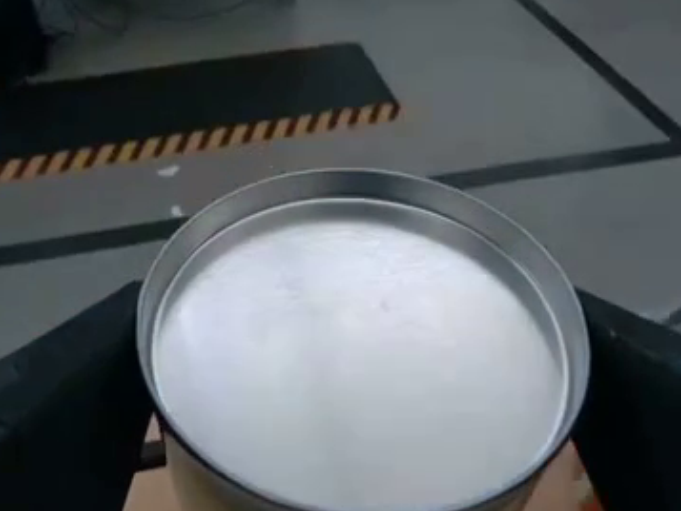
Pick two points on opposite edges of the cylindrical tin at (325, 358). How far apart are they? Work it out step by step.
Actual size ≈ 6.5 cm
Endpoints: (139, 357), (588, 360)
Size in the image = √((588 - 139)² + (360 - 357)²) = 449 px
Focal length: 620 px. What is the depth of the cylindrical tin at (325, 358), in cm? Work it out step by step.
Depth = focal length × actual size / size in the image = 620 × 6.5 / 449 = 9.0 cm
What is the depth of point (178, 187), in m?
1.606
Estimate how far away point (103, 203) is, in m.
1.559
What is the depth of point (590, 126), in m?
1.801
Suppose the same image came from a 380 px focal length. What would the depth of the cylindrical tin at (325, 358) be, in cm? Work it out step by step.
Depth = focal length × actual size / size in the image = 380 × 6.5 / 449 = 5.5 cm
